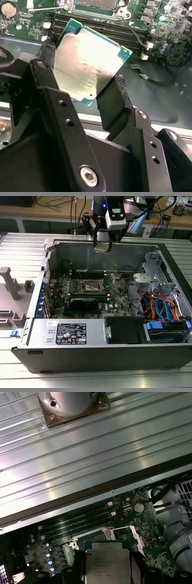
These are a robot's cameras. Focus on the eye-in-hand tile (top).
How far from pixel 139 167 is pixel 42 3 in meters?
0.262

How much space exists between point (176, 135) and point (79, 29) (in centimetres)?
8.4

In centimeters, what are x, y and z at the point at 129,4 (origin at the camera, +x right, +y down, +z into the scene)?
(4.4, -12.3, 29.4)

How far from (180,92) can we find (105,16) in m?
0.143

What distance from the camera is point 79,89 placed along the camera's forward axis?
155mm

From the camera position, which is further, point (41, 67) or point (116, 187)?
point (41, 67)

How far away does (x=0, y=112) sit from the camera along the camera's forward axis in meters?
0.200

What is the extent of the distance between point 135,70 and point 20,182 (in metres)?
0.291

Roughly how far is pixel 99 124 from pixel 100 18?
159 millimetres

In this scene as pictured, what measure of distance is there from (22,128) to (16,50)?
220mm

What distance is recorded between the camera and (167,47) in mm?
341

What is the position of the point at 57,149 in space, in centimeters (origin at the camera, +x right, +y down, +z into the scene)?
(-1.2, 1.7, 7.0)

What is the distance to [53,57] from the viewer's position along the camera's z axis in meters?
0.131

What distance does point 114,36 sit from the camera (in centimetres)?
32.1

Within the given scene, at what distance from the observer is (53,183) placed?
65mm

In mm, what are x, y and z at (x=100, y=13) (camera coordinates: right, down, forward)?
(6, -113, 297)

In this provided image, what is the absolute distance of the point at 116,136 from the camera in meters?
0.125

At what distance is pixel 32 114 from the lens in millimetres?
92

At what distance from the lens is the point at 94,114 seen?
0.225 metres

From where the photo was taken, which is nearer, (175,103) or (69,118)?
(69,118)

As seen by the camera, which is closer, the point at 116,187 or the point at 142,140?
the point at 116,187

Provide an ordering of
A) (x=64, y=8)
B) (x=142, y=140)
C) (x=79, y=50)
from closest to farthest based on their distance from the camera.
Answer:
(x=142, y=140) → (x=79, y=50) → (x=64, y=8)

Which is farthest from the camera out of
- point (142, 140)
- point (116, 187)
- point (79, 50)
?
point (79, 50)
